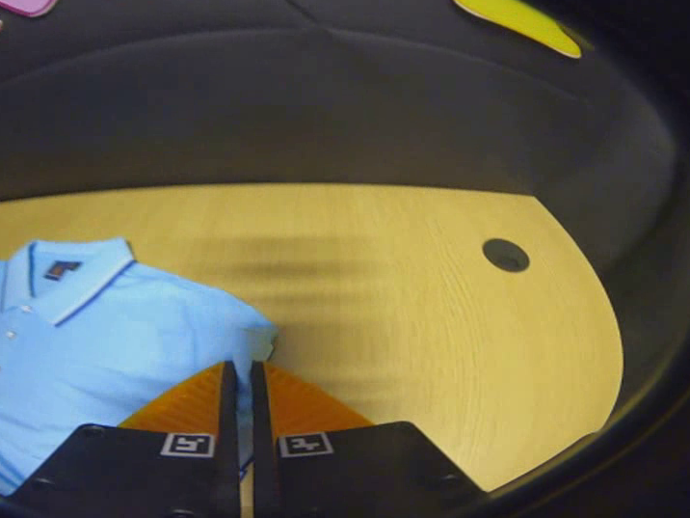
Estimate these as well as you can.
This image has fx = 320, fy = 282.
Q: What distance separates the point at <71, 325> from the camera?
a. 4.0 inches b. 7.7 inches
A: b
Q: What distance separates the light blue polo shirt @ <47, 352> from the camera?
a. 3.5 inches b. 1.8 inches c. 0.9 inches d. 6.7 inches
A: d
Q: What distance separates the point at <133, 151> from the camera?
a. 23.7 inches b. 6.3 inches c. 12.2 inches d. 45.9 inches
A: c
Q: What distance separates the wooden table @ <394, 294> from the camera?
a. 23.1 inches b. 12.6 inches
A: b
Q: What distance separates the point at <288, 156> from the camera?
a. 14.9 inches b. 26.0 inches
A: a
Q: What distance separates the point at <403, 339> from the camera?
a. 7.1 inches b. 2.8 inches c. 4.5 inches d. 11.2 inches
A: d
